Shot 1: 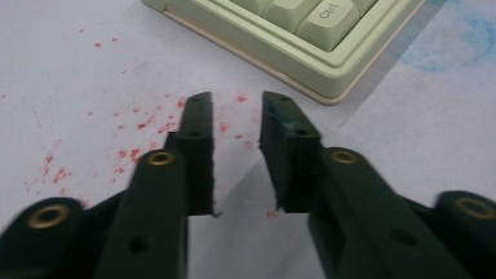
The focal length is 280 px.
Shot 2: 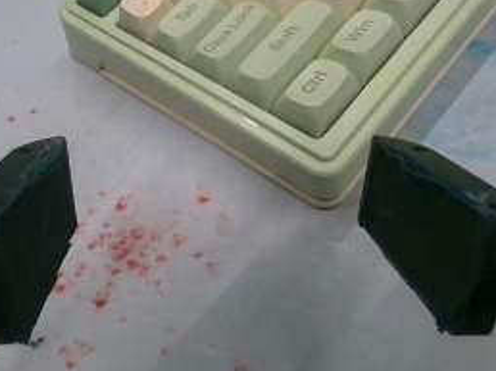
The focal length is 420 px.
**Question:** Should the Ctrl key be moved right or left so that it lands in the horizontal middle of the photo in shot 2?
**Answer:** left

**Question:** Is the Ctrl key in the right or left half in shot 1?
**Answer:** right

